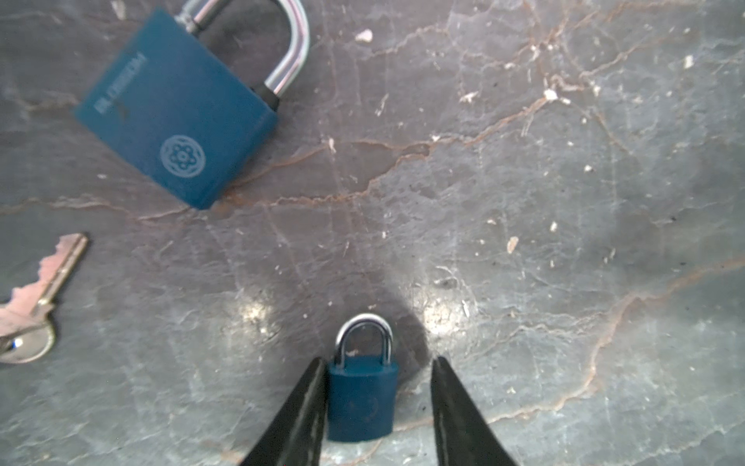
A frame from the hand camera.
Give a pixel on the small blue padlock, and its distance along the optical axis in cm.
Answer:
(361, 397), 8.7 cm
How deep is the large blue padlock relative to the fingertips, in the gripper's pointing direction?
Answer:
1.2 cm along the approach axis.
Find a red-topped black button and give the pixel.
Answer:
I can't tell, because I don't see any red-topped black button.
